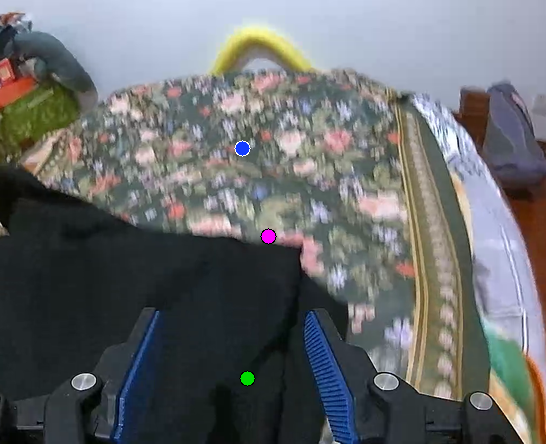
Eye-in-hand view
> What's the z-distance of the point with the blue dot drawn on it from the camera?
0.511 meters
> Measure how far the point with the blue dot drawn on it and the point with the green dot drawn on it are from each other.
0.405 meters
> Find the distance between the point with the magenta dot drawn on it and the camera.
0.262 meters
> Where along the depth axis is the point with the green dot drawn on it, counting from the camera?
0.157 meters
